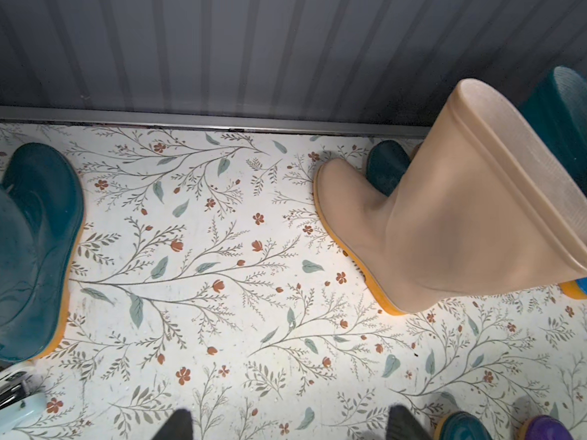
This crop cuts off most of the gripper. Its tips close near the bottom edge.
Q: By how much, and which way, is the beige boot at (x=486, y=223) off to the side of the gripper? (in centimetres)
A: right: 17.2
Q: What forward advance puts the fingertips level with the beige boot at (x=486, y=223)? (in centimetres) Leave out the unit.
A: 19.9
